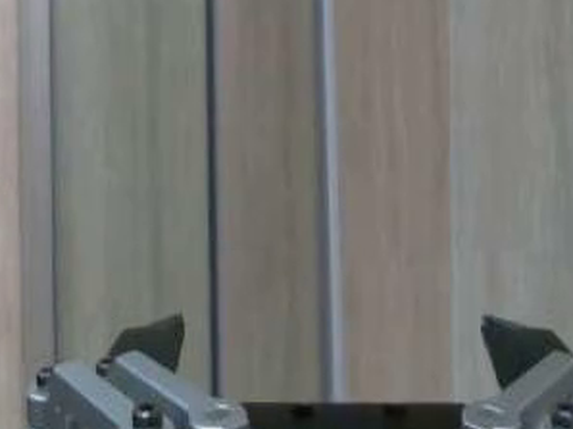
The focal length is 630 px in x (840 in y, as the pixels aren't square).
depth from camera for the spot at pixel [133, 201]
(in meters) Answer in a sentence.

Along the camera's viewing axis, the spot at pixel [133, 201] is 0.858 m out.

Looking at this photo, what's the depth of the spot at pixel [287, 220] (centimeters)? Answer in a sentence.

In camera coordinates, the spot at pixel [287, 220] has a depth of 104.5 cm.

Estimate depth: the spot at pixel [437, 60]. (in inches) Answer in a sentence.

Relative to the camera, the spot at pixel [437, 60] sits at a depth of 49.6 in.

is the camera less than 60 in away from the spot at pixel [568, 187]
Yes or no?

yes

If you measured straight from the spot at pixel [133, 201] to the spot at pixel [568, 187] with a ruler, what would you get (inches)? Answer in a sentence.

Taking depth into account, the spot at pixel [133, 201] and the spot at pixel [568, 187] are 29.6 in apart.

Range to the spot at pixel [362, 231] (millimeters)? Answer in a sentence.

Looking through the camera, the spot at pixel [362, 231] is about 1156 mm away.

